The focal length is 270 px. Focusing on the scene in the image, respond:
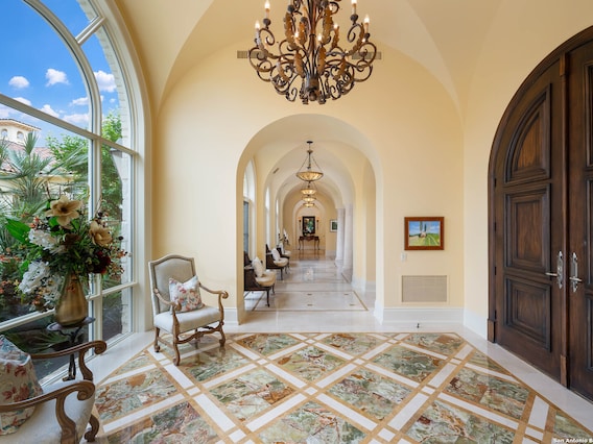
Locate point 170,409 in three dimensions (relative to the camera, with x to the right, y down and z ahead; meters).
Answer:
(-1.07, 1.61, 2.38)

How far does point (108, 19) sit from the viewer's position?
360 centimetres

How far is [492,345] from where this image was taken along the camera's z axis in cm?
348

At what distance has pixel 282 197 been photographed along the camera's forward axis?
1340 centimetres

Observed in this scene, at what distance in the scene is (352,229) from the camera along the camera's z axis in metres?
9.03

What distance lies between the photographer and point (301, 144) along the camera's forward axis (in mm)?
7299

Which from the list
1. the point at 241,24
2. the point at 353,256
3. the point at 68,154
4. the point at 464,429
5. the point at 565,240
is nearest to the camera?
the point at 464,429

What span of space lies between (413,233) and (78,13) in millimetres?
5265

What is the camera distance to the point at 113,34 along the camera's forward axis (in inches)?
147

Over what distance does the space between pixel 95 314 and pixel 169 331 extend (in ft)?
3.24

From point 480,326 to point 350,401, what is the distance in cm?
263

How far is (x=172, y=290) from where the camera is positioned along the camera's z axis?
3.59 meters

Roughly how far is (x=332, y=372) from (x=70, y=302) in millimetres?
2549

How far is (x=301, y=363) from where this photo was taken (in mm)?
3118

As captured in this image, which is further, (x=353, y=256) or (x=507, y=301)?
(x=353, y=256)

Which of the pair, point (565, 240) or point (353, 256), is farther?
point (353, 256)

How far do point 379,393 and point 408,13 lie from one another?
470cm

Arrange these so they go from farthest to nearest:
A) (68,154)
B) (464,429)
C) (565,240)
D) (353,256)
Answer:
(353,256) → (68,154) → (565,240) → (464,429)

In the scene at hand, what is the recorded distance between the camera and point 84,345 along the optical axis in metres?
2.14

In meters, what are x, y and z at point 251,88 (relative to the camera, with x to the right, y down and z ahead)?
(-0.71, -2.13, 4.34)

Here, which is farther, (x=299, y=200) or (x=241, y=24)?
(x=299, y=200)

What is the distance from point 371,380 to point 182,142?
4236 millimetres

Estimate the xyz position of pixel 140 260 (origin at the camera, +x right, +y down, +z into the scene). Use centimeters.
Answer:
(-233, 57, 418)
